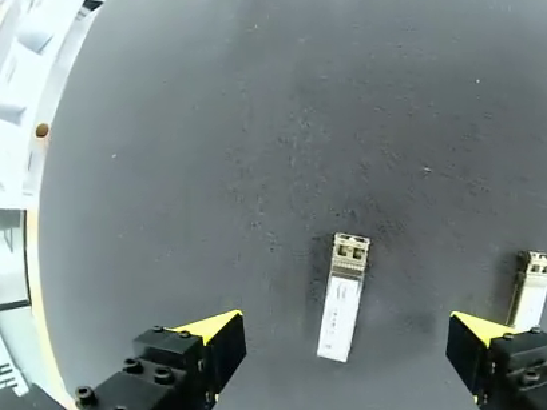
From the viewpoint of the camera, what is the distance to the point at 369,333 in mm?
112

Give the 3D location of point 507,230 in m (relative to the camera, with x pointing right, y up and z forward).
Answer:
(0.099, -0.011, 0.090)

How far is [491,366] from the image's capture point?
52 mm

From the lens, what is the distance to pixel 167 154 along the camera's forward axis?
16.6cm

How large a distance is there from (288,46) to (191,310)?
0.157 meters

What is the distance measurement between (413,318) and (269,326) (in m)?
0.070

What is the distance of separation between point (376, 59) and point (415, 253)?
0.313ft

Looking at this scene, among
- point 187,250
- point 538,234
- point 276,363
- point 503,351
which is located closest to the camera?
point 503,351

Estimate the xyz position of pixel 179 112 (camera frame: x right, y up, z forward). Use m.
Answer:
(-0.062, 0.057, 0.165)

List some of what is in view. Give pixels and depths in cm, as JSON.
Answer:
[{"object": "counter", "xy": [439, 87], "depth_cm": 10.6}, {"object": "module", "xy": [343, 278], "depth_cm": 11.2}]

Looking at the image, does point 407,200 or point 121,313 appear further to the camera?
point 121,313

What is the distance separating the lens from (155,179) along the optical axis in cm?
16.9

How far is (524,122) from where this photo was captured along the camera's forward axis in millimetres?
88

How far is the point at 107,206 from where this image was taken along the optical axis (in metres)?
0.191

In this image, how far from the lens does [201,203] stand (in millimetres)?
152

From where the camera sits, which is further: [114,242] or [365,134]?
[114,242]

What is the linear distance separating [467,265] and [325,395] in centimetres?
9.6

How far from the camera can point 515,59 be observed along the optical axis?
89 millimetres
